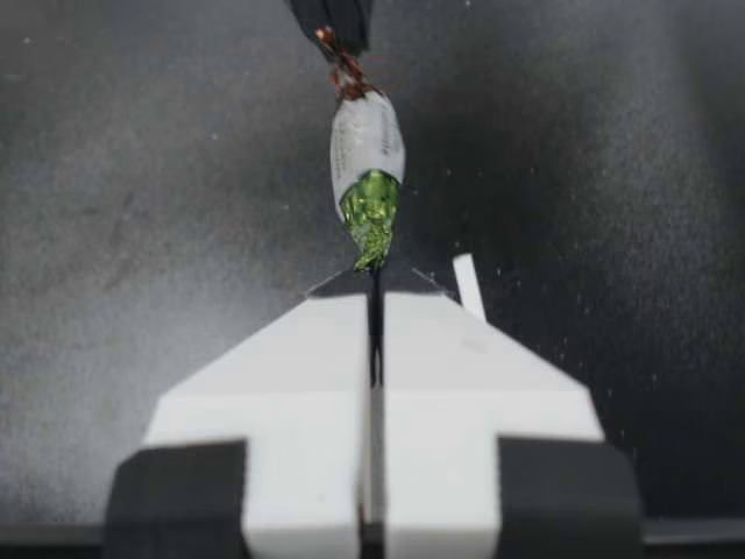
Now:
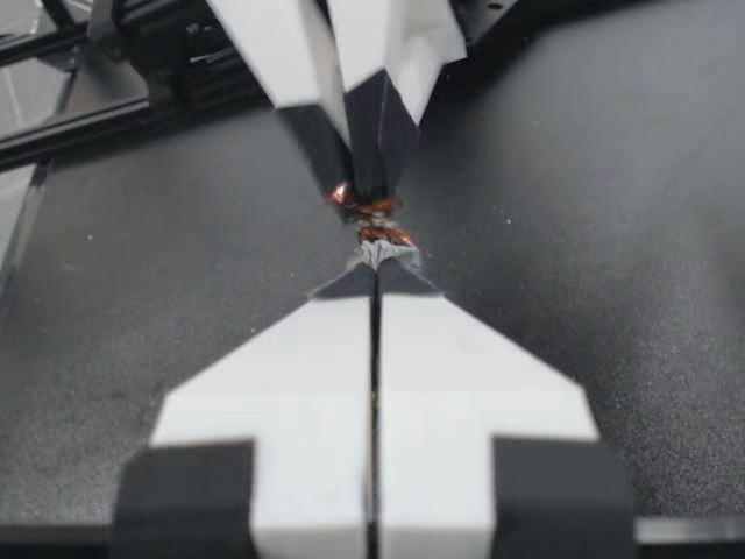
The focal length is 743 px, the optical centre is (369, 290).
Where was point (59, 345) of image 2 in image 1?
[21, 162]
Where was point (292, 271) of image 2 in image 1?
[247, 71]
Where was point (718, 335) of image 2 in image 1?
[671, 122]
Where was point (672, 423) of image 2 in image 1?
[621, 212]
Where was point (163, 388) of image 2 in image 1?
[134, 202]
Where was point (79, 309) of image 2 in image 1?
[33, 122]
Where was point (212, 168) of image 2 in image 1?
out of view
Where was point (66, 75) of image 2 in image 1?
out of view
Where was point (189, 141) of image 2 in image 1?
out of view
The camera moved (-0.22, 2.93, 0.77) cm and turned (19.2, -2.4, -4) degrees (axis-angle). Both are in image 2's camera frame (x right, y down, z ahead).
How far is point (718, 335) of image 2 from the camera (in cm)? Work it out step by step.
Same point in image 1: (671, 122)
Lens distortion: small
Corrected for the turn = (671, 122) rotated by (-19.2, 2.4, 4) degrees = (706, 396)
Parallax in y = 396 - 335 = 61 px
Pixels from centre = 396 - 290 = 106 px
Depth = (focal length * move down - pixels from centre * move ahead) / parallax = (743 * 2.93 - 106 * 0.77) / 61 = (2176.99 - 81.62) / 61 = 2095.37 / 61 = 34.4 cm
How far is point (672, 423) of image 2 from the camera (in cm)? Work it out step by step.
Same point in image 1: (621, 212)
Lens distortion: small
Corrected for the turn = (621, 212) rotated by (-19.2, 2.4, 4) degrees = (660, 485)
Parallax in y = 485 - 423 = 62 px
Pixels from centre = 485 - 290 = 195 px
Depth = (focal length * move down - pixels from centre * move ahead) / parallax = (743 * 2.93 - 195 * 0.77) / 62 = (2176.99 - 150.15) / 62 = 2026.84 / 62 = 32.7 cm
